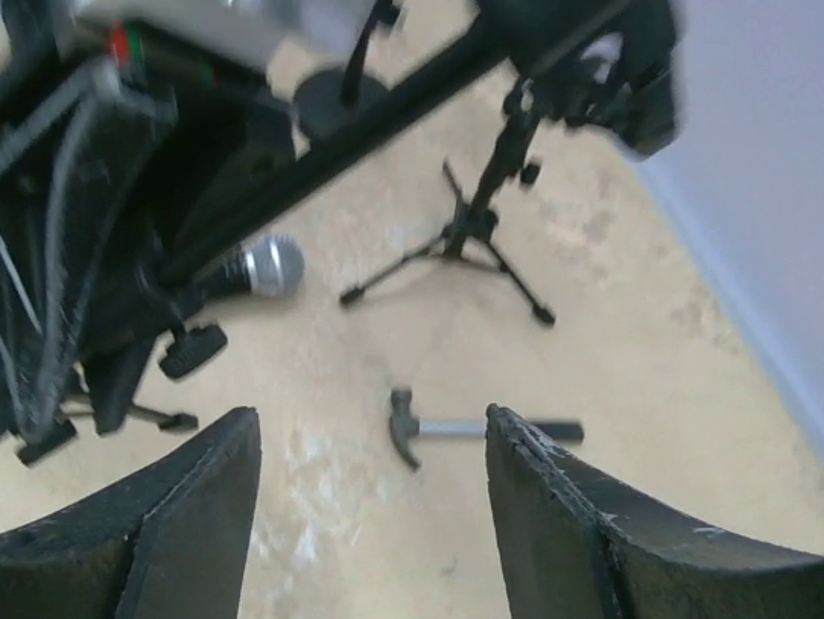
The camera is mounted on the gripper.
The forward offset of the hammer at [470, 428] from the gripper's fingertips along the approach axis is 21.7 cm.
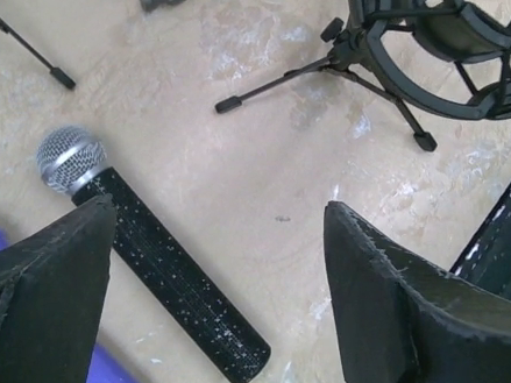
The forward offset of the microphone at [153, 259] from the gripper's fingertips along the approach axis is 9.0 cm.
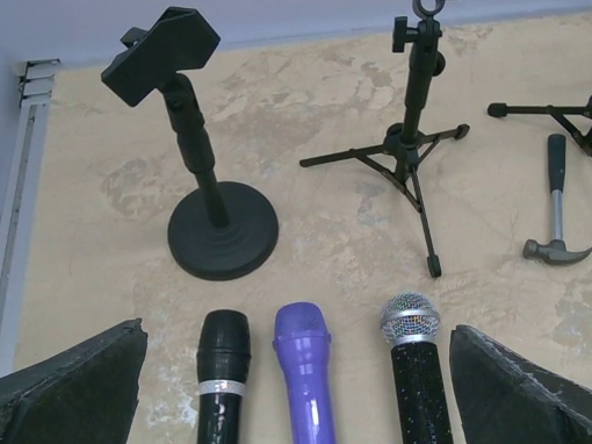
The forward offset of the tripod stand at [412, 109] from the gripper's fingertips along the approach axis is 29.4 cm.
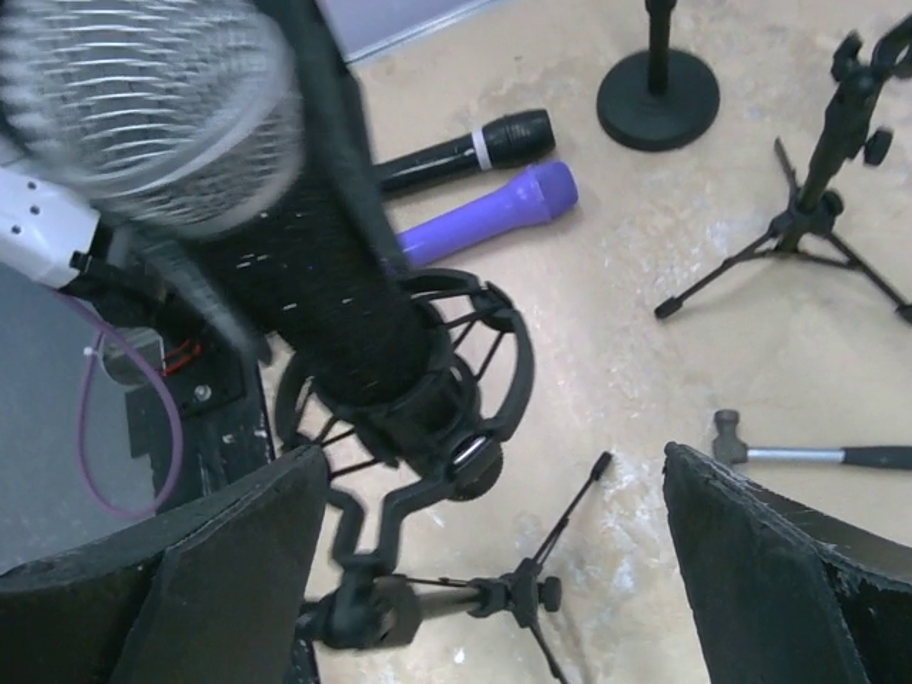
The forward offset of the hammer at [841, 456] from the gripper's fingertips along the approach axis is 15.8 cm.
